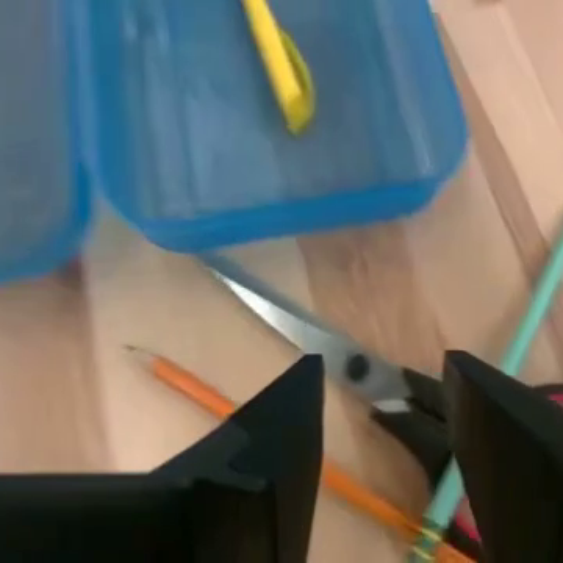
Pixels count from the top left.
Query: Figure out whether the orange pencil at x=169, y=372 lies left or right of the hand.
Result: left
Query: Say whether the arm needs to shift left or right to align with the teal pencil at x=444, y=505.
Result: right
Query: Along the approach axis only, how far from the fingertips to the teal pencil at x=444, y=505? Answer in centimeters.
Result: 4 centimeters
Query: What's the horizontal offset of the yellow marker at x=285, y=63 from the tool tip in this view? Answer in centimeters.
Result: left 3 centimeters
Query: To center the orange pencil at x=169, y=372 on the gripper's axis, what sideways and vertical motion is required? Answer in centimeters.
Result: left 8 centimeters; down 4 centimeters
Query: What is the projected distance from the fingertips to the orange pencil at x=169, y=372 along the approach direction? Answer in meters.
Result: 0.08 meters
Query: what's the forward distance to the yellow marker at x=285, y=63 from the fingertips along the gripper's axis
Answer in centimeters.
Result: 15 centimeters
